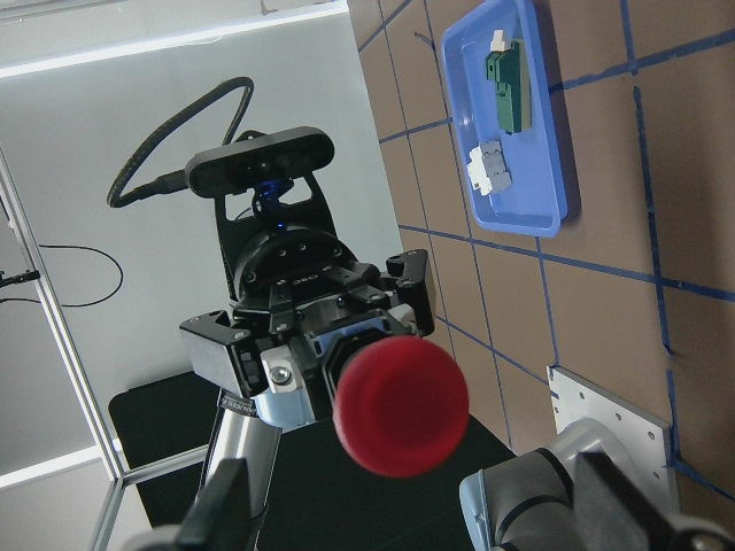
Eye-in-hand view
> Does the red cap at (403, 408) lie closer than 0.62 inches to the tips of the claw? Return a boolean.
False
